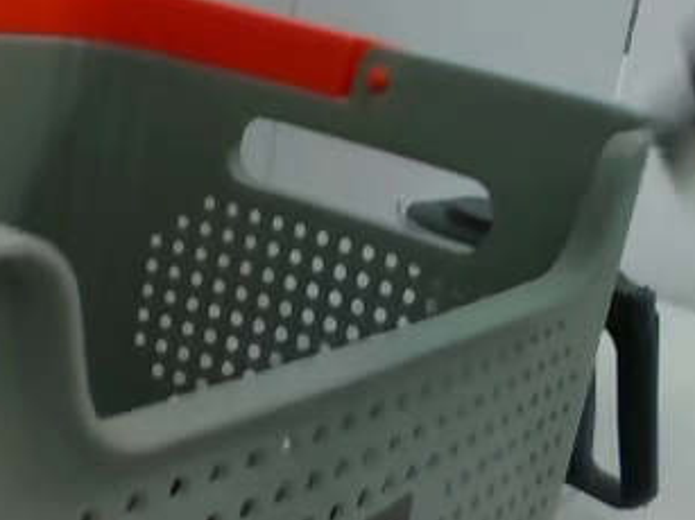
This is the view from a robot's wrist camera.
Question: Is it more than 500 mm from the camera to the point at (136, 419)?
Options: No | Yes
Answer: No

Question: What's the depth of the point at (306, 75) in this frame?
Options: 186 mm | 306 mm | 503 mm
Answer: 503 mm

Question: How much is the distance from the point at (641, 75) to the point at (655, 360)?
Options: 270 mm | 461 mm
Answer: 461 mm

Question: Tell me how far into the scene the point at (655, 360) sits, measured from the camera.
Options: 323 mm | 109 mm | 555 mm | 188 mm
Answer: 555 mm

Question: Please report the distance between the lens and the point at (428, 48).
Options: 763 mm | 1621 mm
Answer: 763 mm

